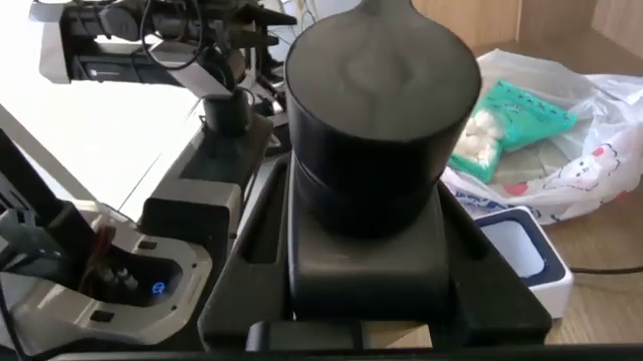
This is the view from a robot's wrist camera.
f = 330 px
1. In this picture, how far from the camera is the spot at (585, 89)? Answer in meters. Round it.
0.47 meters.
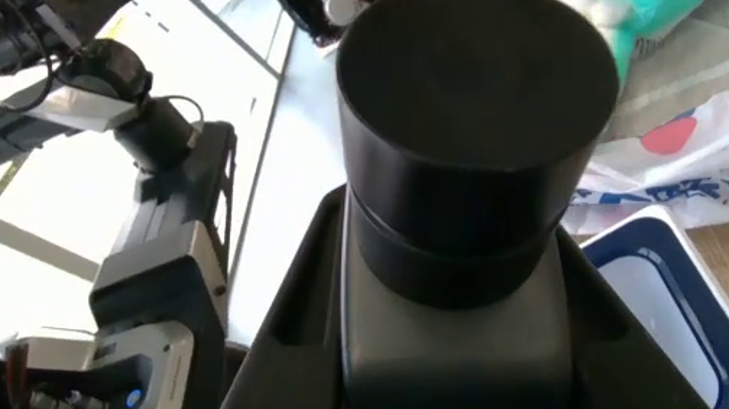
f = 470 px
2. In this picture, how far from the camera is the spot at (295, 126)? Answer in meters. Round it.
2.42 meters.
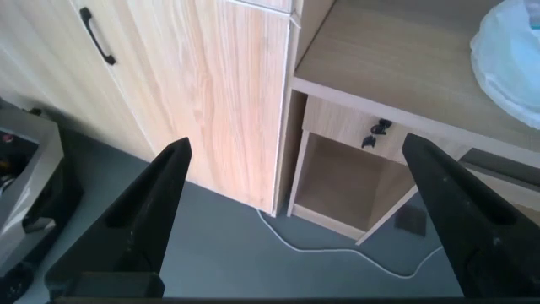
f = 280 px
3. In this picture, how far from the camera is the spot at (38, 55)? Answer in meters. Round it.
0.71 meters.
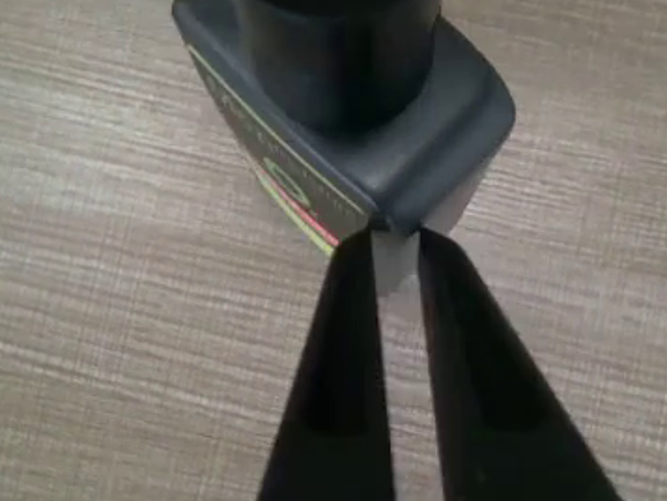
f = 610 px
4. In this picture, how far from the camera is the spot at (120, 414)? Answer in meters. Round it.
0.21 meters.
